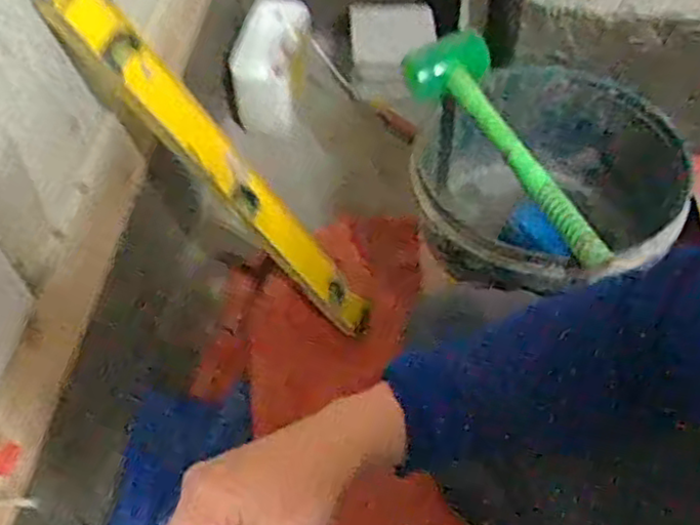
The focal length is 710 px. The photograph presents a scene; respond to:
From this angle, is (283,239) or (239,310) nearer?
(283,239)

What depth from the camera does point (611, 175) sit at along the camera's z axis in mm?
1000

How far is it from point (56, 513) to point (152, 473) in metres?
0.141

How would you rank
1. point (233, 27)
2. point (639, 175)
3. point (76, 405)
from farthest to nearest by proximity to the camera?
point (233, 27) → point (639, 175) → point (76, 405)

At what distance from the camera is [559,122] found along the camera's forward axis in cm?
94.4

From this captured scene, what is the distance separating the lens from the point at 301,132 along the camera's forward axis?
51.29 inches

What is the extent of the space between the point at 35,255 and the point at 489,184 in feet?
2.027

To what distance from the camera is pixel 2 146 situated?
0.592 meters

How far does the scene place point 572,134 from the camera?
957 mm

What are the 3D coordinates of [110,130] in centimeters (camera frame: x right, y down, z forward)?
(-26.1, -14.4, 77.1)

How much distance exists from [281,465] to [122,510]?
0.541 meters

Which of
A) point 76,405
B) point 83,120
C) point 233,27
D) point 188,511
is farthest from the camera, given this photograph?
point 233,27

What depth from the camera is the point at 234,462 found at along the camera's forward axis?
0.412m

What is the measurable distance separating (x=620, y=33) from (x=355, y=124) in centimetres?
47.6

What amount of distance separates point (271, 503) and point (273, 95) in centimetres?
97.8

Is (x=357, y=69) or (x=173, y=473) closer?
(x=173, y=473)

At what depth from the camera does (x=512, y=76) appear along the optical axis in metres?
0.909

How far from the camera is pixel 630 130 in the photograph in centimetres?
93.6

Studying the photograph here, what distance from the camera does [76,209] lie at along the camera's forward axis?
71.4cm

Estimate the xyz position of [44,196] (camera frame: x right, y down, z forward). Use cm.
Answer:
(-28.3, -6.1, 65.7)

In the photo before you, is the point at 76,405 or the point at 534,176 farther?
the point at 76,405

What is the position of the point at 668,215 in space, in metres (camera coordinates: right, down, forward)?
(0.463, -0.068, 1.029)

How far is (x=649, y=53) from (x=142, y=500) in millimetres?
956
